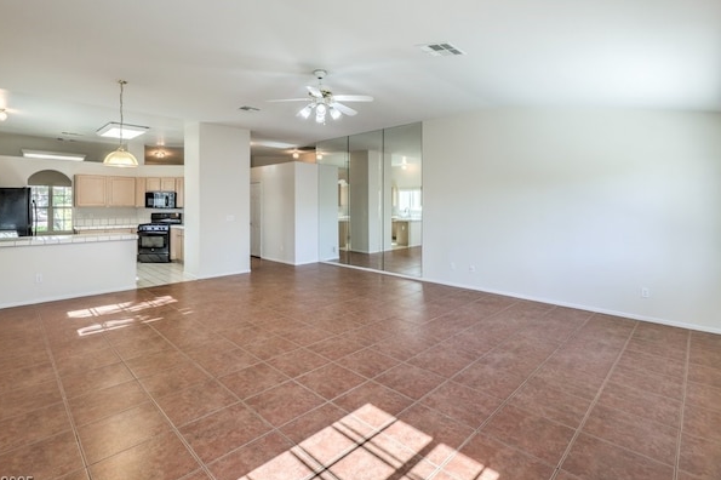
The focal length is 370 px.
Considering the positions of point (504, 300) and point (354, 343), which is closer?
point (354, 343)

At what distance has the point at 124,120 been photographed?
262 inches

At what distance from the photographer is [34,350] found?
355cm

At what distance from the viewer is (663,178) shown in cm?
452

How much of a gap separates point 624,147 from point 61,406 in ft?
21.0

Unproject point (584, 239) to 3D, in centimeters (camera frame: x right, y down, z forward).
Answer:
(311, -1, 515)

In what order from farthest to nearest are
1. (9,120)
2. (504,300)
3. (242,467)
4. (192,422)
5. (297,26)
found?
(9,120) > (504,300) > (297,26) > (192,422) > (242,467)

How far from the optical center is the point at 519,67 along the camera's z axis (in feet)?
12.7

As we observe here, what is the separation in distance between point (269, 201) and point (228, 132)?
2492mm

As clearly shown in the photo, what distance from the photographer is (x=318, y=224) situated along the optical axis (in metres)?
9.22

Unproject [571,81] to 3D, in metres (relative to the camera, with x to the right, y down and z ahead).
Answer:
(2.32, -1.74, 4.08)

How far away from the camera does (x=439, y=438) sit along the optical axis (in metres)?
2.31

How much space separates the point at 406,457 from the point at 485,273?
450cm

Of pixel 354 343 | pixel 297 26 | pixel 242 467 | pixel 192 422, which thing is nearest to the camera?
pixel 242 467

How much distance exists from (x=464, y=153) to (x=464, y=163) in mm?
164

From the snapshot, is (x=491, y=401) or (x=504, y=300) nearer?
(x=491, y=401)

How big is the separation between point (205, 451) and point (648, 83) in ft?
16.2

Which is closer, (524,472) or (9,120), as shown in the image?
(524,472)

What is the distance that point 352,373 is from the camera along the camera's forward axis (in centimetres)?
317

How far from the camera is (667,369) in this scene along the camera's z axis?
11.1 ft

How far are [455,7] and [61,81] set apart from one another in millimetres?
4748

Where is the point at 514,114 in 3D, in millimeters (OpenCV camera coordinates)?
(2367, -1935, 5692)

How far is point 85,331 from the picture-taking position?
4.10 meters
